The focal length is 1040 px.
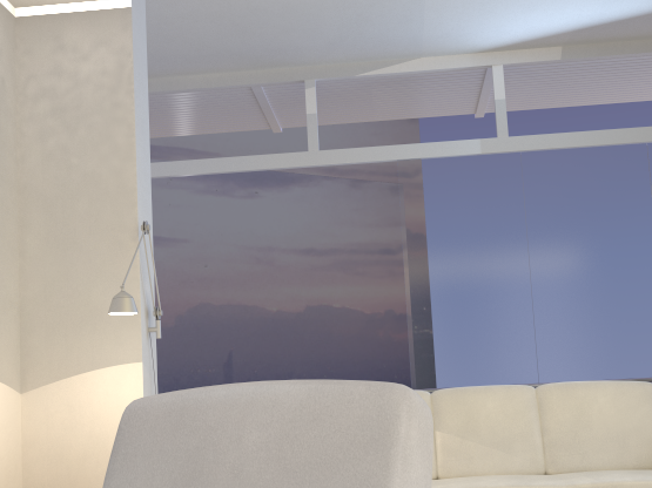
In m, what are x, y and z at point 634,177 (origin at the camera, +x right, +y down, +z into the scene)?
(2.46, -0.53, 8.38)

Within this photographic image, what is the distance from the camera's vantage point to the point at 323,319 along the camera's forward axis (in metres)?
14.5

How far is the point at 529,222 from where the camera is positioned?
8.40 meters

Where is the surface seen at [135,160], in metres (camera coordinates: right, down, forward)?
(-1.10, -0.49, 6.01)

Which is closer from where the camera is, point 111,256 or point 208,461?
point 208,461

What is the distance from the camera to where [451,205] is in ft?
27.7

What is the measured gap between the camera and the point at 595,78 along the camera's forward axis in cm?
918

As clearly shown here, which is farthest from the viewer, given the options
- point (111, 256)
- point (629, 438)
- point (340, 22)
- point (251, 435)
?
point (340, 22)

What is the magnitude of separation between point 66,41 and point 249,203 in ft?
26.1

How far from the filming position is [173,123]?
9852 mm

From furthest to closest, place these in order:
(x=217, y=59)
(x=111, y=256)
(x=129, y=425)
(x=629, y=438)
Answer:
(x=217, y=59), (x=111, y=256), (x=629, y=438), (x=129, y=425)

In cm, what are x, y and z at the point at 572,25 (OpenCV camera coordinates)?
(189, -168, 808)

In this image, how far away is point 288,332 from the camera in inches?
555

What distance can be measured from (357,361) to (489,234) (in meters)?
6.60

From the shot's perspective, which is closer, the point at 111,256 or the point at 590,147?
the point at 111,256

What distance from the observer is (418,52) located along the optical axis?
8.48 metres

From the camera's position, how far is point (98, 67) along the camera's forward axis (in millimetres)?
6105

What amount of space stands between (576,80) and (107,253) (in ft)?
16.3

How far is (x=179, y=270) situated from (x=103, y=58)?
288 inches

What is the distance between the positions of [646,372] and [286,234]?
6.97m

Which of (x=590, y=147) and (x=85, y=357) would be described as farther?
(x=590, y=147)

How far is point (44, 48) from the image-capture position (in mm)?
6146

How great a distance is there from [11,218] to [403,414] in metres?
4.50
